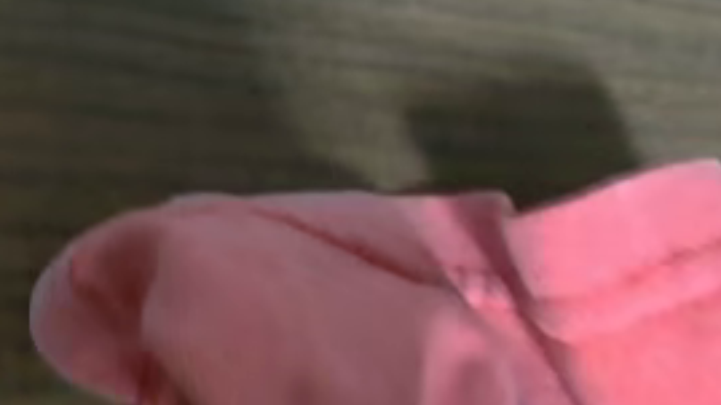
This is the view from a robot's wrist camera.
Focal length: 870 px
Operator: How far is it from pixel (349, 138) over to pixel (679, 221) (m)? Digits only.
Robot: 0.06
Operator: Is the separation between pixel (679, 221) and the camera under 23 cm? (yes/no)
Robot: Yes
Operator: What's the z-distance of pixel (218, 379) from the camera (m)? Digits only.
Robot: 0.12
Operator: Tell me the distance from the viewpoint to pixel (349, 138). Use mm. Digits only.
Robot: 149
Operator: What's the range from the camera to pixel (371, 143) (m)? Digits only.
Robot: 0.15
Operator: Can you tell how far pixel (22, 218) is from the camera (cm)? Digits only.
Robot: 12
